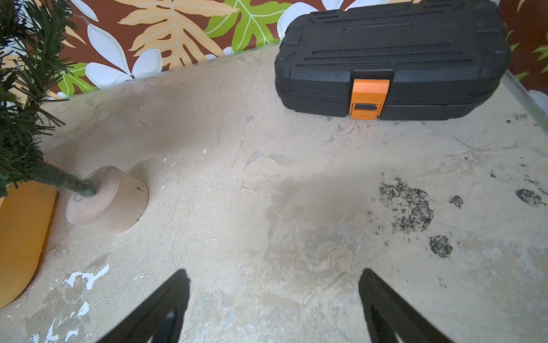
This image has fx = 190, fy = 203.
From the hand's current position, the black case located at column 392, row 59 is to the right.
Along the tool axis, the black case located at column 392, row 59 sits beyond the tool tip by 7.0 inches.
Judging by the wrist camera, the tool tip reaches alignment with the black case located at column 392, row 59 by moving up.
